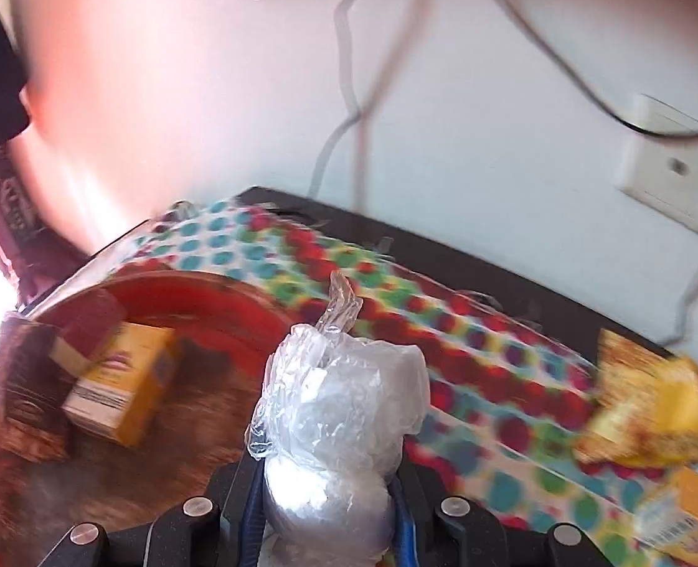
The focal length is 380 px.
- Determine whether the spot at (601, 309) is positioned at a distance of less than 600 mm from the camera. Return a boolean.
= True
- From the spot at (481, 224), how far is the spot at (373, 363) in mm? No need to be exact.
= 298
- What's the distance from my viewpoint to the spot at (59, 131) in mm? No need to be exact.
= 848
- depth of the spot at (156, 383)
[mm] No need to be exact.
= 231
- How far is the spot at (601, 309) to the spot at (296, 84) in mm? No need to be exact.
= 385
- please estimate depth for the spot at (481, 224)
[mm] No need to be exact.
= 352
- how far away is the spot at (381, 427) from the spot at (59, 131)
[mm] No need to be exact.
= 1260
